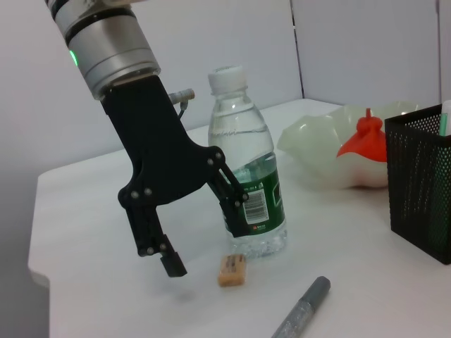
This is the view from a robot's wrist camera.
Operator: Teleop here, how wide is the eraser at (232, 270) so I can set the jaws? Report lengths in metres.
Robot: Maybe 0.022 metres.
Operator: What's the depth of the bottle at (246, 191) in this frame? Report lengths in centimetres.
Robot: 37.9 centimetres.
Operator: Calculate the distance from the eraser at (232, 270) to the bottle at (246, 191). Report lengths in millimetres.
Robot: About 71 millimetres, straight-line.
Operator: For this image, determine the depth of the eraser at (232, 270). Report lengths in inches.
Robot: Maybe 14.7 inches.
